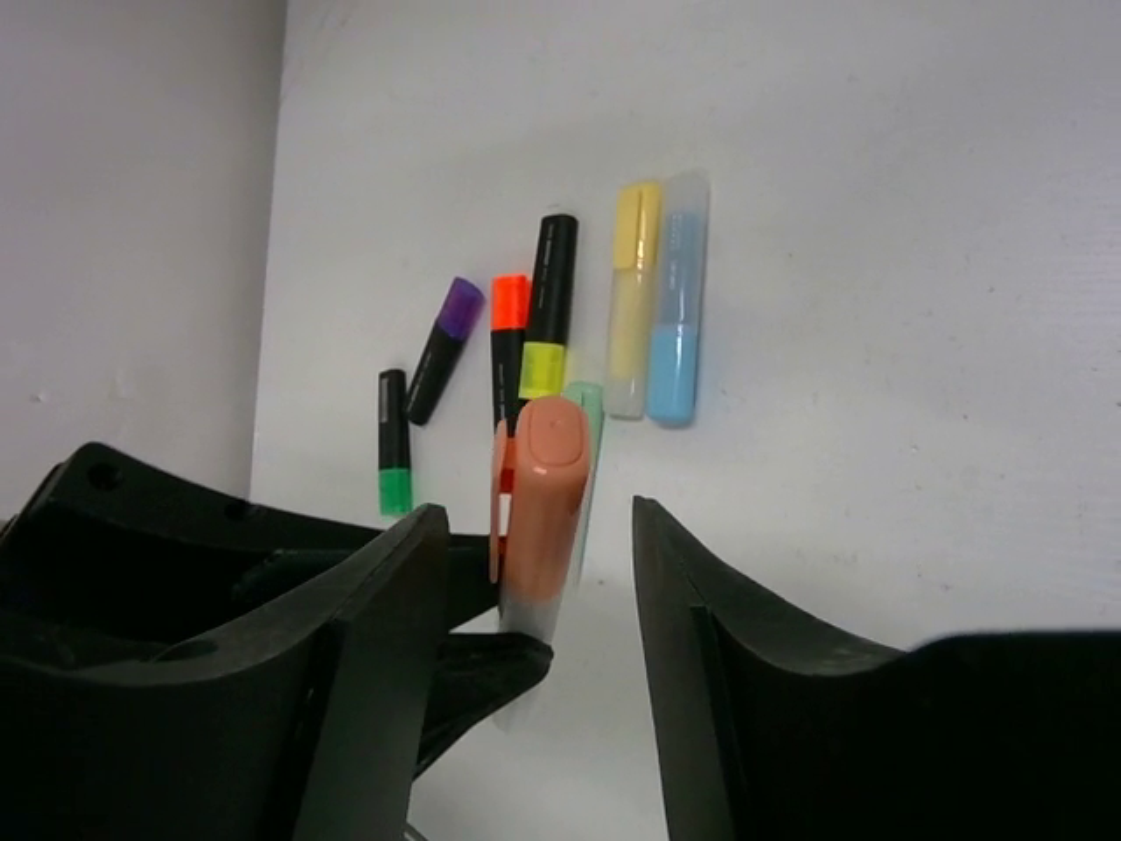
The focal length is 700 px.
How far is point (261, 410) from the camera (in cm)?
67.2
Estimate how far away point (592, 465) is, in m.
0.371
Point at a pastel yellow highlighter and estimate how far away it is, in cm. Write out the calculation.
Position in the image: (640, 200)
Edges: (625, 418), (640, 182)
Size in the image = √((640 − 625)² + (418 − 182)²) = 236 px
Physical size ≈ 11.8 cm
Distance from the camera = focal length × physical size / size in the image = 700 × 11.8 / 236 = 35.0 cm
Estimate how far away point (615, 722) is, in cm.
36.0
